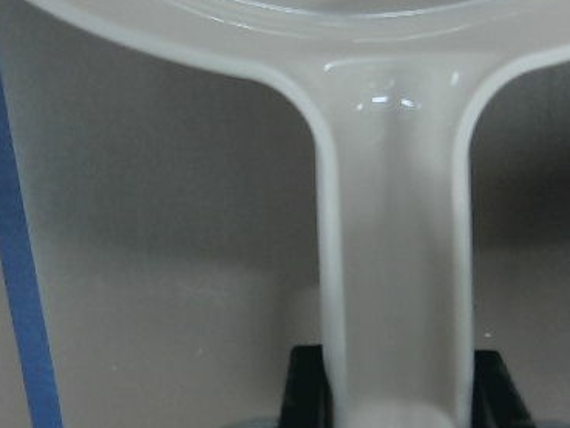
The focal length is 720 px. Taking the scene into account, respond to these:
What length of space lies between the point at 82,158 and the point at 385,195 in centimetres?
10.1

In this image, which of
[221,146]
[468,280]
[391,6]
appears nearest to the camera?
[468,280]

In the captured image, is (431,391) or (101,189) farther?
(101,189)

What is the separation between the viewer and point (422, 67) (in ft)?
0.494

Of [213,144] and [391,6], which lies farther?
[213,144]

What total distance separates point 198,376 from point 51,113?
0.090 m

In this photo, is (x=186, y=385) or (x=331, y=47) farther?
(x=186, y=385)

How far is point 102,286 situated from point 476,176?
0.382ft

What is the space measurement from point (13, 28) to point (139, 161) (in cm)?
5.0

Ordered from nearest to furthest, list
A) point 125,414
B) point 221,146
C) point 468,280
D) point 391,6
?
point 468,280 → point 391,6 → point 221,146 → point 125,414

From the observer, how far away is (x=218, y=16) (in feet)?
0.605

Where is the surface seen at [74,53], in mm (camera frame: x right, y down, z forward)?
(-58, -45, 207)

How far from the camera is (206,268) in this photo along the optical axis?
22.0 centimetres

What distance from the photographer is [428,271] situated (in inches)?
5.97

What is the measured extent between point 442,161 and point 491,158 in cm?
6.3

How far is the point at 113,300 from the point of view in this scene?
22.4cm

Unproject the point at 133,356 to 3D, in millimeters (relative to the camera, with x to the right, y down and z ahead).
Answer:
(-47, 44, 229)

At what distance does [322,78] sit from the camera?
15.0 cm

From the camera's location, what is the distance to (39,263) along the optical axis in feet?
0.732

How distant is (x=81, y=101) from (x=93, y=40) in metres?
0.017

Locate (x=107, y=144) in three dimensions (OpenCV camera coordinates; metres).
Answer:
(-0.051, -0.020, 0.213)

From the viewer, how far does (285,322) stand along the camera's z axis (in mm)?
223

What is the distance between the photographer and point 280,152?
0.689ft
